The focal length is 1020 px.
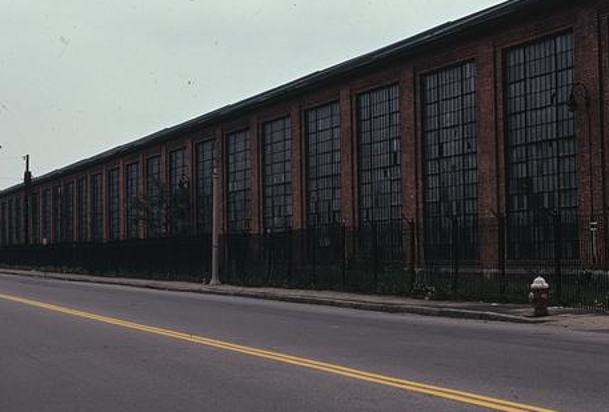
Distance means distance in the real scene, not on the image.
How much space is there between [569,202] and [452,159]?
7115 mm

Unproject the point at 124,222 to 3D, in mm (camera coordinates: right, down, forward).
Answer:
(-13868, 1219, 79018)

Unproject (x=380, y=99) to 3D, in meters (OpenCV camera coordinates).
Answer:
(3.35, -4.70, 44.93)

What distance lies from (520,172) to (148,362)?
78.4ft

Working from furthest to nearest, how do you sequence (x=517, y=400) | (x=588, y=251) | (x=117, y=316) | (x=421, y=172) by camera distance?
1. (x=421, y=172)
2. (x=588, y=251)
3. (x=117, y=316)
4. (x=517, y=400)

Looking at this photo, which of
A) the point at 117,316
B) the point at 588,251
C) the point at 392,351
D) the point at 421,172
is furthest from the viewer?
the point at 421,172

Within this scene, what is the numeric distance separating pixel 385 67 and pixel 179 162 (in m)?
27.5

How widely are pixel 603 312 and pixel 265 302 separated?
12.8 metres

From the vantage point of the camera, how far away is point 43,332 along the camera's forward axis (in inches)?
741

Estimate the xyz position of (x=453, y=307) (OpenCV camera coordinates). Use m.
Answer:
(3.79, 2.57, 26.14)

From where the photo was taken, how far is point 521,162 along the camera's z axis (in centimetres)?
3527

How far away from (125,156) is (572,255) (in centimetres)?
5189

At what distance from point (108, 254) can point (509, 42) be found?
3770cm

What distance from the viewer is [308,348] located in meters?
15.6

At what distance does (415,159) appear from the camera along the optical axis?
4145cm

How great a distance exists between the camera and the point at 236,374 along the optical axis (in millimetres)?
12274

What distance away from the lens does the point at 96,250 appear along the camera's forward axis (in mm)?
69034

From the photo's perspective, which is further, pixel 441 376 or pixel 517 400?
pixel 441 376

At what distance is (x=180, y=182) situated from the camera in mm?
65902

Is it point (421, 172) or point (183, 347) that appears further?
point (421, 172)

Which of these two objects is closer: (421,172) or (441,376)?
(441,376)

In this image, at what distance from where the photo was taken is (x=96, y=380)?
469 inches

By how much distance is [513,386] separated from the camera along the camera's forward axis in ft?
36.4
